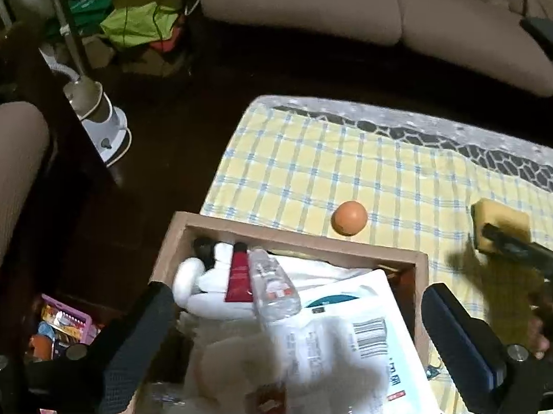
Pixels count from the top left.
1. Is the orange ball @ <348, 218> wider than what fits between fingers that open to 0.68 in?
A) No B) Yes
B)
2. If the cardboard box @ <411, 267> marks the destination, how far should the orange ball @ <348, 218> travel left/right, up/down and forward/back as the camera sees it?
A) left: 1.7 in, then up: 1.5 in, then back: 3.4 in B) right: 1.7 in, then up: 1.5 in, then back: 3.4 in C) left: 1.7 in, then down: 1.5 in, then back: 3.4 in D) right: 1.7 in, then down: 1.5 in, then back: 3.4 in
D)
